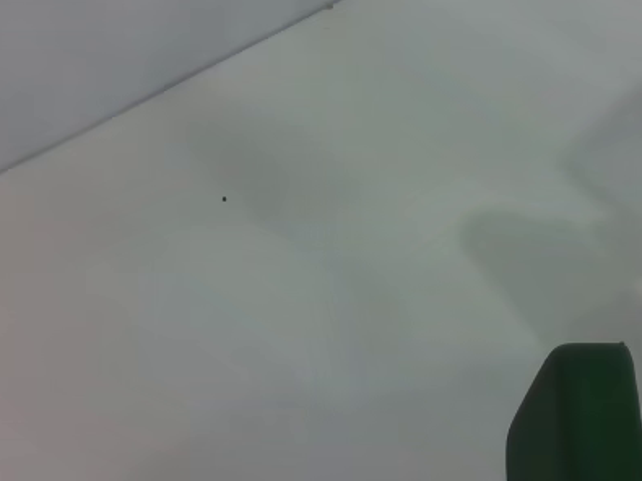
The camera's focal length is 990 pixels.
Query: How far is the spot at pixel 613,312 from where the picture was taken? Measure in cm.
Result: 39.6cm
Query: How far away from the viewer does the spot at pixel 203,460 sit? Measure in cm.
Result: 34.8cm
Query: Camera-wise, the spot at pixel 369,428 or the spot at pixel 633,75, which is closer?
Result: the spot at pixel 369,428
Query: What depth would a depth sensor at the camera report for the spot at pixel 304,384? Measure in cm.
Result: 36.9cm
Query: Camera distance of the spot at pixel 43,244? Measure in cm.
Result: 40.8cm
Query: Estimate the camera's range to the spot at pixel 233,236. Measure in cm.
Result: 41.4cm
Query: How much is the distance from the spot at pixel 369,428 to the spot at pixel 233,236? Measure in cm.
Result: 10.5cm
